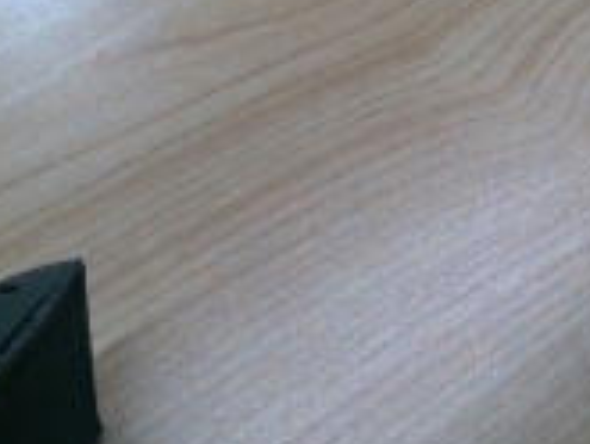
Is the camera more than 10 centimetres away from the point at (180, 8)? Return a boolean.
True
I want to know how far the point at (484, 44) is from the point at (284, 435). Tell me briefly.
Around 7.7 centimetres.
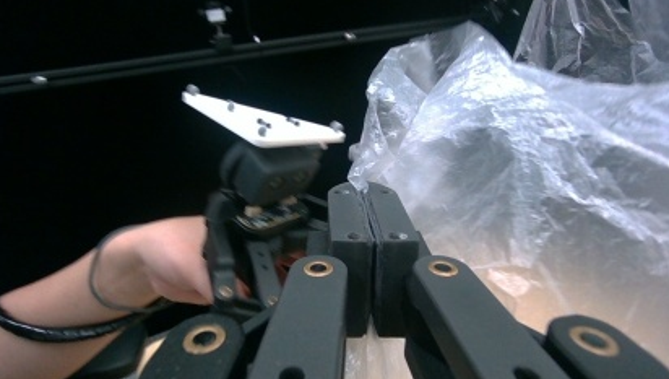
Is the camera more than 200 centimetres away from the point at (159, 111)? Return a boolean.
False
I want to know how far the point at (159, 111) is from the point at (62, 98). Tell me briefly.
Around 24.5 centimetres.
